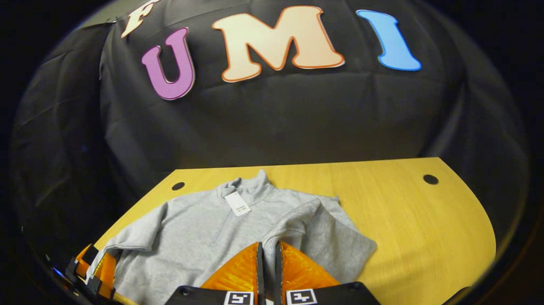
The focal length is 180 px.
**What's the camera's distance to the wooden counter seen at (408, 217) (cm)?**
26.7

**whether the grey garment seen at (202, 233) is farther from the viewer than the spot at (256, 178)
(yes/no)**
no

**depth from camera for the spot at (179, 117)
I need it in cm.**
58.8

